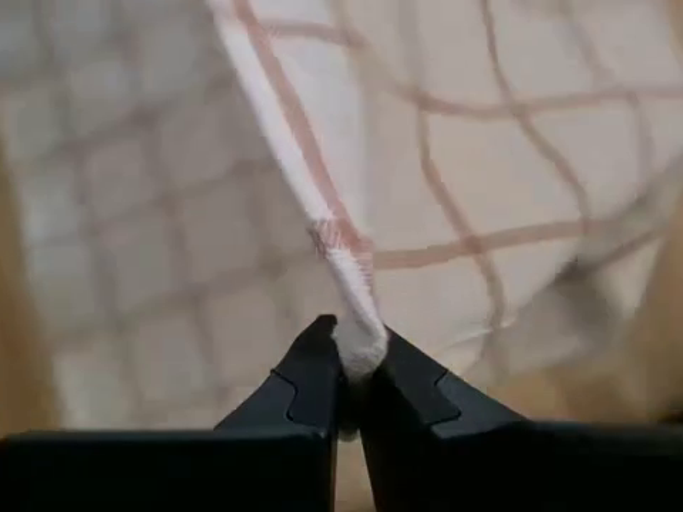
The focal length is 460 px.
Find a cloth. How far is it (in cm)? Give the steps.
Position in the image: (438, 135)
Endpoints: (22, 214), (666, 214)
Size in pixels = 666 − 22 = 644 px
Physical size ≈ 41.2 cm
Depth = focal length × physical size ÷ size in pixels = 460 × 41.2 ÷ 644 = 29.4 cm
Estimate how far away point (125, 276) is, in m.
0.308
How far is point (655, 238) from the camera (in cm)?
26.0
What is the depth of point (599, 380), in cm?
25.9
